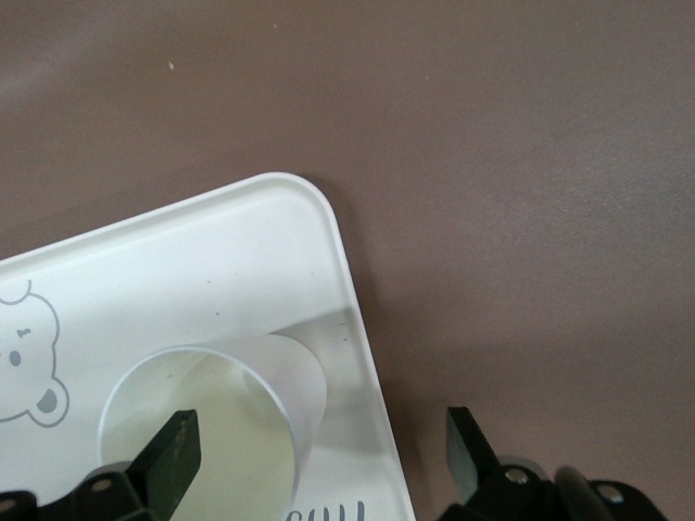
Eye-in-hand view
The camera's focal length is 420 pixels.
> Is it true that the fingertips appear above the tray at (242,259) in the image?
No.
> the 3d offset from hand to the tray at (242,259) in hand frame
Left: 4.7 cm, up: 5.3 cm, forward: 7.2 cm.
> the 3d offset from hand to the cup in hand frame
Left: 3.5 cm, down: 3.4 cm, forward: 5.5 cm.
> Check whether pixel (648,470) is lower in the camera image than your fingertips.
Yes.
